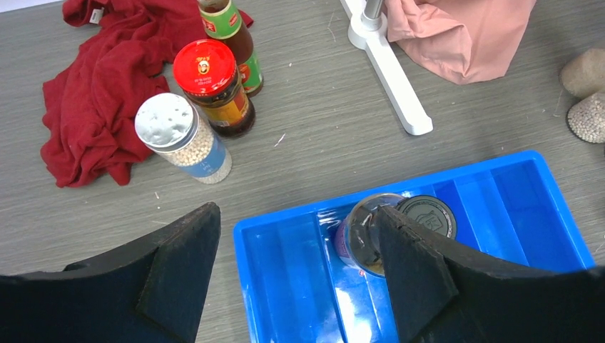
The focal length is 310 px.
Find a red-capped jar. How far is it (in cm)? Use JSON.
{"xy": [207, 75], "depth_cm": 31.6}
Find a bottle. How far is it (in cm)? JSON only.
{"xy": [225, 28], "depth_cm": 32.7}
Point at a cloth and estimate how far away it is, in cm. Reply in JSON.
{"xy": [97, 92], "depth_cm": 39.7}
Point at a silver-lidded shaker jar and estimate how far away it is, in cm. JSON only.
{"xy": [175, 132], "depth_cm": 28.7}
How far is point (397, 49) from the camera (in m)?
0.470
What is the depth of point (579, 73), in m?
0.415
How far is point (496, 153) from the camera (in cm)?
42.3
